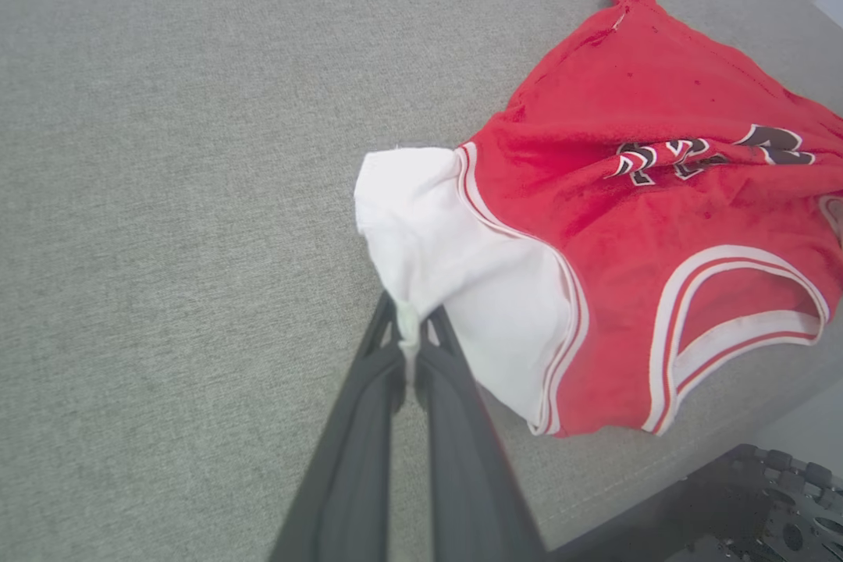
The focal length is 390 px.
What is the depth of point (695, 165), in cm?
23.5
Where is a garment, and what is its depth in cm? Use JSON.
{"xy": [702, 208], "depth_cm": 23.2}
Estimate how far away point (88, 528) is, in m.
0.14
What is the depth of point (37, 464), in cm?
14.8
